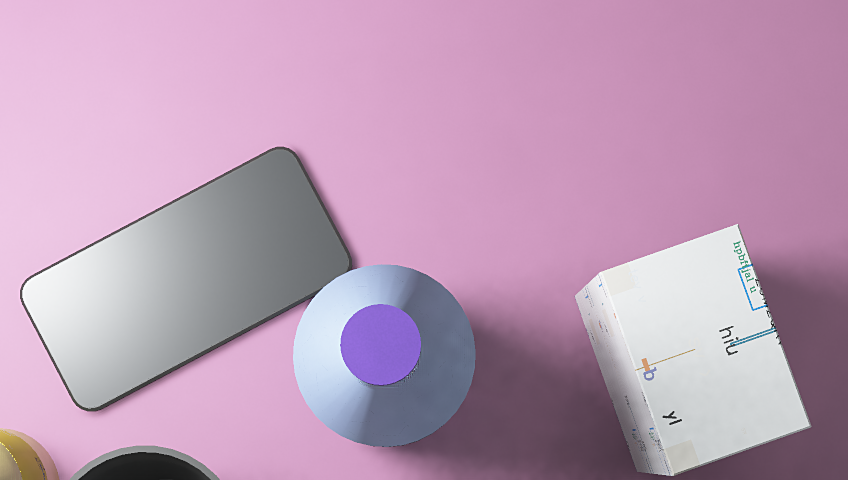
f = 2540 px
What's the 3D distance the spot at (x=190, y=217) to the box @ (x=691, y=354) (feet)? Tell me briefly.
Answer:
approx 1.0 feet
Let me know the depth of the phone @ (x=185, y=279). Use feet. Tell me briefly.
Answer:
I'd estimate 4.1 feet.
Looking at this photo, what's the depth of the spot at (x=751, y=472) (feet)? Tell me briefly.
Answer:
Around 4.1 feet.
For this image, determine the depth of the bottle @ (x=384, y=355). Use feet. Tell me briefly.
Answer:
Roughly 3.1 feet from the viewpoint.
how far away is the box @ (x=691, y=354) from the camera in this shot
Use feet. Tell me briefly.
Answer:
Roughly 3.5 feet from the viewpoint.
Can you measure the phone @ (x=185, y=279) to the bottle @ (x=384, y=355) (feet)? Tell me briefly.
Answer:
Straight line: 1.0 feet.
